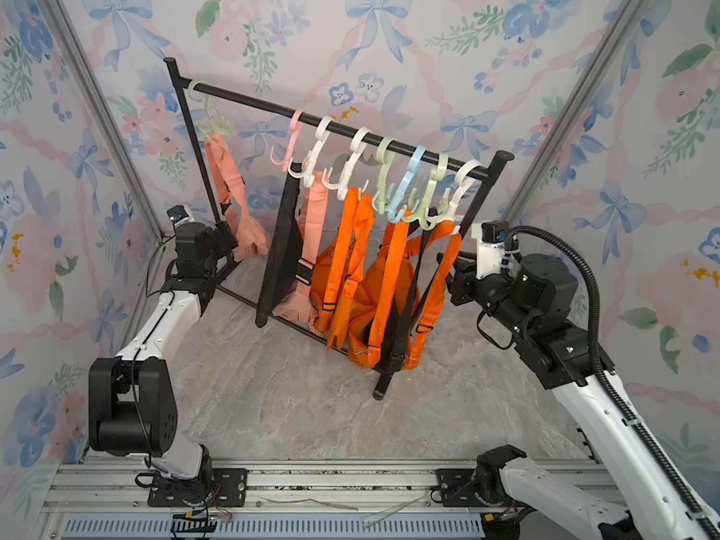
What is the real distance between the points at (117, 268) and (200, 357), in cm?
36.0
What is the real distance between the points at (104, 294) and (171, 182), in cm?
39.1
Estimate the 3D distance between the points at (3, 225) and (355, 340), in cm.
70.5
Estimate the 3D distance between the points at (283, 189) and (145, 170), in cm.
60.2
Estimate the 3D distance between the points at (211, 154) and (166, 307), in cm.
38.6
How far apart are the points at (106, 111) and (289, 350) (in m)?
0.775
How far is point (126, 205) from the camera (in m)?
1.086
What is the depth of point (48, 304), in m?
0.740
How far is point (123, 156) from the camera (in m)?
1.003
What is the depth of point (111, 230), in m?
0.997
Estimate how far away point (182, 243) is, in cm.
65.0
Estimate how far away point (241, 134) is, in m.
0.997
